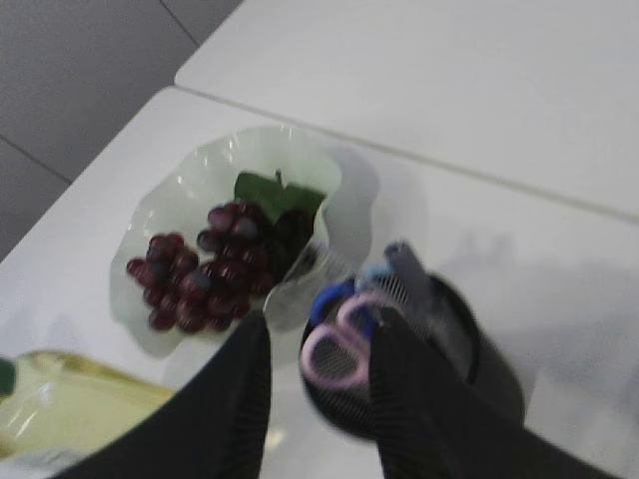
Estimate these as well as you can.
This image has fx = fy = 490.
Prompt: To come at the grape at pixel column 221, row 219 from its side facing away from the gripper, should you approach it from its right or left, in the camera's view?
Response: left

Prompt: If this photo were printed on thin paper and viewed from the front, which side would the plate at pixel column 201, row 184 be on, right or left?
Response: left

